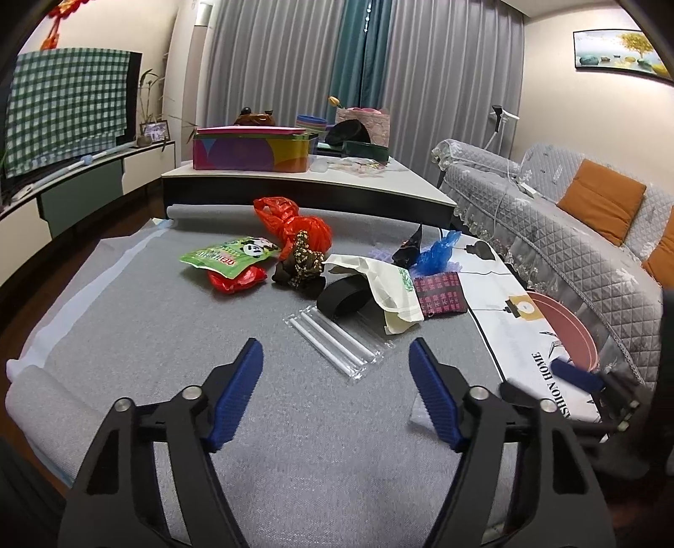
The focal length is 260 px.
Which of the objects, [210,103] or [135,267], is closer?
[135,267]

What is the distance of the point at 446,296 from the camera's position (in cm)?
31.3

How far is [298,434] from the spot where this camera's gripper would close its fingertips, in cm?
9.9

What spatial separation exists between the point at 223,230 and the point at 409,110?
2.128 m

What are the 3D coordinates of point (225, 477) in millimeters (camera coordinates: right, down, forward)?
(-78, 141, 127)

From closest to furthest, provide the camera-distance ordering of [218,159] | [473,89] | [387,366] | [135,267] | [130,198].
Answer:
[387,366], [135,267], [218,159], [130,198], [473,89]

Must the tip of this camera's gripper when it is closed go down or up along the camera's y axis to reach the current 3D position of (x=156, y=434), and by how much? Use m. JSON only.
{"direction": "down", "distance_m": 0.017}

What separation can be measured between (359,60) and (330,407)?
2369 millimetres

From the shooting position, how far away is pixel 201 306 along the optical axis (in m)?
0.271

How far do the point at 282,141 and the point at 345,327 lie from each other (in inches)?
13.85

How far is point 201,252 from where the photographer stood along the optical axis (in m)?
0.318

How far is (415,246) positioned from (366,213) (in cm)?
13.3

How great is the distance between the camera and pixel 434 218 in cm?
45.7

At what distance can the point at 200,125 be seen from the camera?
5.510 feet

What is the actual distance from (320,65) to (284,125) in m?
0.636

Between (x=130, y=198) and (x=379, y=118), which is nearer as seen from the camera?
(x=379, y=118)

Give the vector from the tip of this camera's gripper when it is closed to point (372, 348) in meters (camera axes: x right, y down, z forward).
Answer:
(0.036, 0.040, 0.124)

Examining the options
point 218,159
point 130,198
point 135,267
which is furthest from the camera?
point 130,198

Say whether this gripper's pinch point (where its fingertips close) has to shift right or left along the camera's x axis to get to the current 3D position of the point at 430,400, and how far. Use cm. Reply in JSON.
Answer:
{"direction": "right", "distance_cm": 3.5}

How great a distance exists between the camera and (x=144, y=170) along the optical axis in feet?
3.912

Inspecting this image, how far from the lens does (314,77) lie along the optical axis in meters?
1.709

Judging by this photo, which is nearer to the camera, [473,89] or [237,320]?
[237,320]

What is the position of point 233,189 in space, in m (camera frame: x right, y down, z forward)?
(-0.193, -0.157, 0.436)

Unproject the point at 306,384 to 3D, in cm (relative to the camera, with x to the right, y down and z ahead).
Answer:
(-2.7, 9.5, 21.2)

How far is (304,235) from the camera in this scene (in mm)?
325

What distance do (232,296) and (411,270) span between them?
24.8cm

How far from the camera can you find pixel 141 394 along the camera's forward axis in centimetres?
16.0
